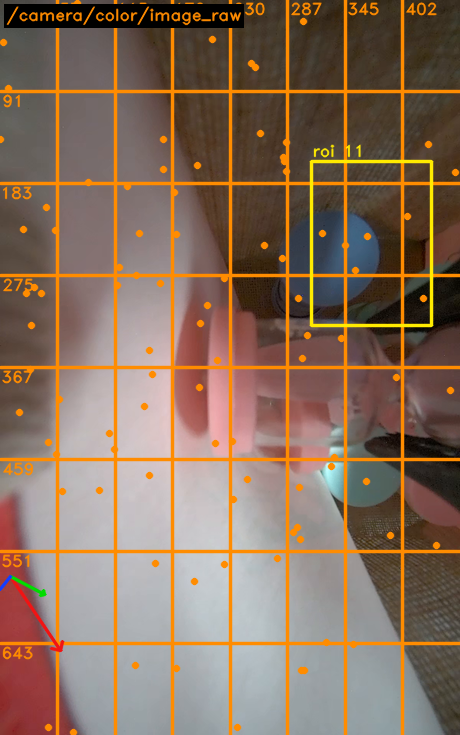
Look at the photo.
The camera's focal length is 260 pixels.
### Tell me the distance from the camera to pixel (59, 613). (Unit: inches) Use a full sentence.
The distance from the camera to pixel (59, 613) is 1.5 inches.

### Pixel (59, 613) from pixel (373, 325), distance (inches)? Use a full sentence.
From pixel (59, 613) to pixel (373, 325) it is 3.7 inches.

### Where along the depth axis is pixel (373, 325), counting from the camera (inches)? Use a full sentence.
The scene depth at pixel (373, 325) is 3.2 inches.

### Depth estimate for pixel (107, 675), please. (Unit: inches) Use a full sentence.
The image puts pixel (107, 675) at a depth of 1.5 inches.

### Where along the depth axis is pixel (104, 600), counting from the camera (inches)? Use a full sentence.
The depth of pixel (104, 600) is 1.6 inches.

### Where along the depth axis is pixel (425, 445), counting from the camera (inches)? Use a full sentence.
Relative to the camera, pixel (425, 445) sits at a depth of 2.7 inches.

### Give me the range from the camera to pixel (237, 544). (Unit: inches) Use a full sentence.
Seen from the camera, pixel (237, 544) lies at a depth of 2.3 inches.

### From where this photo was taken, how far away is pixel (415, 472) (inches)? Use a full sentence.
The scene depth at pixel (415, 472) is 2.6 inches.

